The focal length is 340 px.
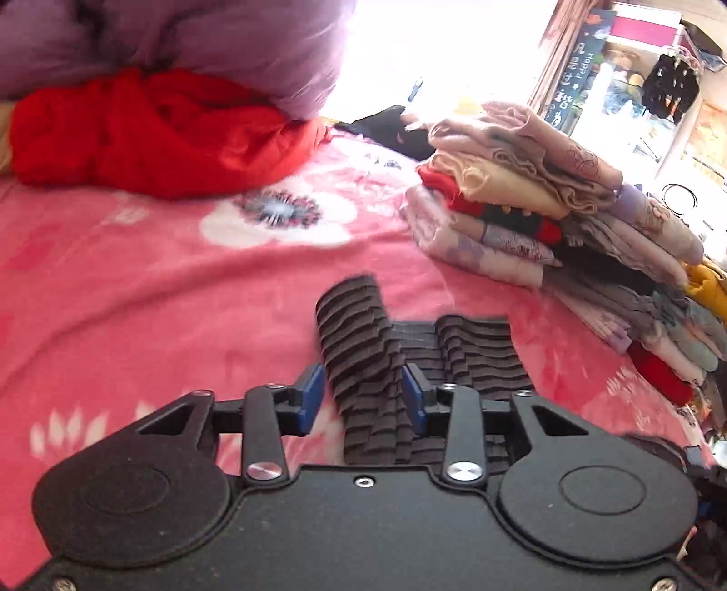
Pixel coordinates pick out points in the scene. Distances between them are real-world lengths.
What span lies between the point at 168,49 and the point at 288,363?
396 mm

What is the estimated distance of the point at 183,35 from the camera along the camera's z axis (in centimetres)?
26.6

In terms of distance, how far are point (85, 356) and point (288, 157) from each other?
38.6 cm

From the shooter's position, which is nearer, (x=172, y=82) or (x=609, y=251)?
(x=172, y=82)

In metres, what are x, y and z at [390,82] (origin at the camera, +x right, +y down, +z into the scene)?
(0.203, -1.769, 2.449)

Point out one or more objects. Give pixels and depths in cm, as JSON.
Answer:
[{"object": "purple quilt", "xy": [204, 41], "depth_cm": 27.8}, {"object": "dark striped garment", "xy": [364, 336], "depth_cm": 23.8}, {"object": "pink floral blanket", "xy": [136, 295], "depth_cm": 20.9}, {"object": "red quilt", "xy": [150, 132], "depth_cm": 28.5}]

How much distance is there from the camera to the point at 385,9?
1.998 m

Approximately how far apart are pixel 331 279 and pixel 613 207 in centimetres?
40.3

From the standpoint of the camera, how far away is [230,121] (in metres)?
0.358

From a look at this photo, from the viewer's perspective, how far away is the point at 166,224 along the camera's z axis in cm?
29.0

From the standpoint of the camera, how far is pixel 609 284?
0.438m

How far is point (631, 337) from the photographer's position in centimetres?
45.2

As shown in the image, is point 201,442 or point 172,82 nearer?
point 201,442

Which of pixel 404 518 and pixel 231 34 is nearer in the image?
pixel 404 518

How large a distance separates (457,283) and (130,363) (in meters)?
0.351

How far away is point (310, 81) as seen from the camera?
1.260 ft

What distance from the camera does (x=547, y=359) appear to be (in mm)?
349

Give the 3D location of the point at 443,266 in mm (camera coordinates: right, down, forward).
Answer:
(100, -35, 428)
